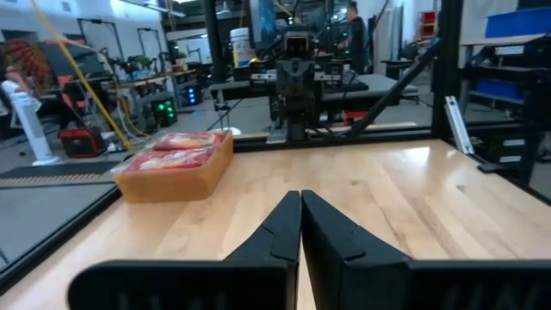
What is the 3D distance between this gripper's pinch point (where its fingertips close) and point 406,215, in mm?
357

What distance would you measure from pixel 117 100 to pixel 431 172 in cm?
478.1

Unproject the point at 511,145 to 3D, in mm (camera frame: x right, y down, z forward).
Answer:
(578, -29, 681)

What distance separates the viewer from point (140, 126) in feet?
15.150

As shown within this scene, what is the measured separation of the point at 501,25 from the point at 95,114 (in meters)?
5.090

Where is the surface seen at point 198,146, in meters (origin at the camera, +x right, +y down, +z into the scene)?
(-0.175, -0.024, 0.614)

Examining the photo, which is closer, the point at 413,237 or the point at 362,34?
the point at 413,237

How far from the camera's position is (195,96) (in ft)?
17.608

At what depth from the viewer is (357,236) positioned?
0.225 ft

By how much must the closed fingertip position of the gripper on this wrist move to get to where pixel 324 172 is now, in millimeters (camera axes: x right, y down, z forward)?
(86, 12, 473)

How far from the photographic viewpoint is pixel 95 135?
3.638m

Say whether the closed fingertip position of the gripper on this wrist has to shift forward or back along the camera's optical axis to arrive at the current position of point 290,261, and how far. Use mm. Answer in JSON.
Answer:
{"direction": "back", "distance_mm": 52}

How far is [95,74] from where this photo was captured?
13.446ft

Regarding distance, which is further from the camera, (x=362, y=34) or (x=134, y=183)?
(x=362, y=34)

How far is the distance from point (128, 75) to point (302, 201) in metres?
5.292

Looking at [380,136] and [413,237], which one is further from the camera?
[380,136]

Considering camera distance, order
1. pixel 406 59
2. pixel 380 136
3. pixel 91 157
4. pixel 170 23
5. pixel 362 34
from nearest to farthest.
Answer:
pixel 380 136 < pixel 362 34 < pixel 91 157 < pixel 406 59 < pixel 170 23

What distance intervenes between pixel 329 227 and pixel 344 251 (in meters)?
0.012

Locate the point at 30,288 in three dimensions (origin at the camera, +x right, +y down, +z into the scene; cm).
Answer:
(-30.7, 16.3, 34.4)

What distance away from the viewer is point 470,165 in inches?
21.30

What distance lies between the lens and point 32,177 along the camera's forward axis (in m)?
3.205

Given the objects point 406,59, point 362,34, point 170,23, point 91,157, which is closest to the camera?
point 362,34

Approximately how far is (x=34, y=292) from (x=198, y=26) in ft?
18.654

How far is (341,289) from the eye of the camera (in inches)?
2.46

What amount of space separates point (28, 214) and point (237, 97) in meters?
2.435

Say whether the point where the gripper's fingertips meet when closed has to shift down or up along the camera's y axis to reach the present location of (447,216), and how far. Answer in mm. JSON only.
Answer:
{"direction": "down", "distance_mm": 66}

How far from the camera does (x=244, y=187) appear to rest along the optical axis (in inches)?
21.78
